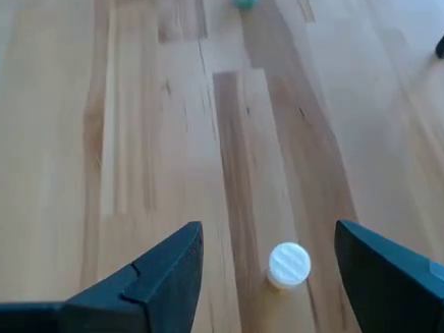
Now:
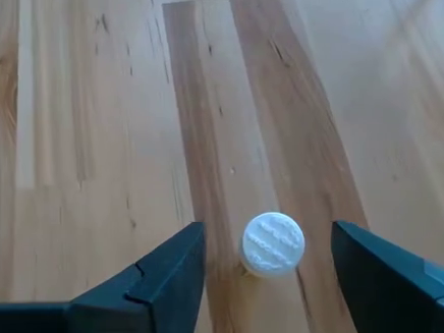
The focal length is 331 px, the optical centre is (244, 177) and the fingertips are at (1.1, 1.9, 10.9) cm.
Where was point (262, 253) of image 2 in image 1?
[282, 270]
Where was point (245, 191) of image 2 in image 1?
[271, 225]
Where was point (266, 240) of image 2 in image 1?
[285, 262]
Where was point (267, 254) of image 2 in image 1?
[285, 271]
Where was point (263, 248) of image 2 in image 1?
[283, 268]
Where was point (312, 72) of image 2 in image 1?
[329, 131]
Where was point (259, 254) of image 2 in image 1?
[280, 271]
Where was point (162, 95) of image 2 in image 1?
[210, 147]
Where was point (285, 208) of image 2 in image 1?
[302, 240]
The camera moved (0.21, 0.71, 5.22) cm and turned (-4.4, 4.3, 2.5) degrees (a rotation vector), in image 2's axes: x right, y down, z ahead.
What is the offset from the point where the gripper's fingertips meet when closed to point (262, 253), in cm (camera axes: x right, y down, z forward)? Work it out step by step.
Match in image 1: (282, 270)
Lens distortion: small, but the point shifts too little to triangulate reliably
Estimated depth ~ 9.4 cm
Right of the camera = (x - centre x) * depth / focal length = (262 - 244) * 9.4 / 331 = 0.5 cm
Down from the camera = (y - centre y) * depth / focal length = (253 - 177) * 9.4 / 331 = 2.2 cm
Offset = (right, down, depth) - fingertips = (0.5, 2.2, 9.4) - (1.1, 1.9, 10.9) = (-0.6, 0.3, -1.5) cm
Is that point where the fingertips would close? yes
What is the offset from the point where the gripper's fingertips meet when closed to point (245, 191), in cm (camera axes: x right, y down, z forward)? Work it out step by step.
Match in image 1: (271, 225)
Lens distortion: small
Corrected for the turn = (271, 225) rotated by (4.4, -4.3, -2.5) degrees = (247, 198)
Disparity in y = 198 - 191 = 7 px, too small to triangulate
Estimated depth ~ 17.4 cm
Right of the camera = (x - centre x) * depth / focal length = (245 - 244) * 17.4 / 331 = 0.1 cm
Down from the camera = (y - centre y) * depth / focal length = (191 - 177) * 17.4 / 331 = 0.7 cm
Offset = (right, down, depth) - fingertips = (0.1, 0.7, 17.4) - (1.1, 1.9, 10.9) = (-1.0, -1.2, 6.5) cm
Is that point where the fingertips would close? no
